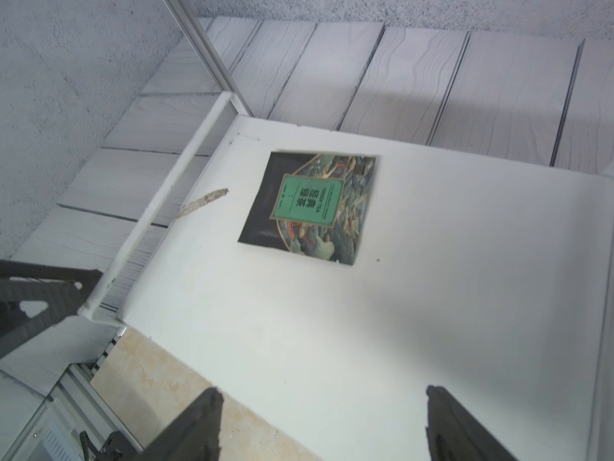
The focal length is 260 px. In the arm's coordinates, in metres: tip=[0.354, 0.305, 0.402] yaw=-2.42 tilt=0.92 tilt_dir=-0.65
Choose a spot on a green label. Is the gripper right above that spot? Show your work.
Green label: at (309, 206)
Spot straight below the gripper: (351, 386)
Gap right in the image ≈ -0.026 m
Gap up in the image ≈ 0.108 m
Image right, in the arm's axes = (cos(yaw), sin(yaw)) = (cos(-2.42), sin(-2.42)) = (-0.751, -0.661)
Image up, in the arm's axes = (-sin(yaw), cos(yaw)) = (0.661, -0.751)
Move = gap right × image right + gap up × image up = -0.026 × (-0.751, -0.661) + 0.108 × (0.661, -0.751) = (0.091, -0.064) m
Target = tip + move = (0.354, 0.305) + (0.091, -0.064) = (0.445, 0.241) m
Distance to move = √(0.091² + (-0.064)²) = 0.111 m
Lined up (within 0.02 m)? 0.111 ≥ 0.02, so no
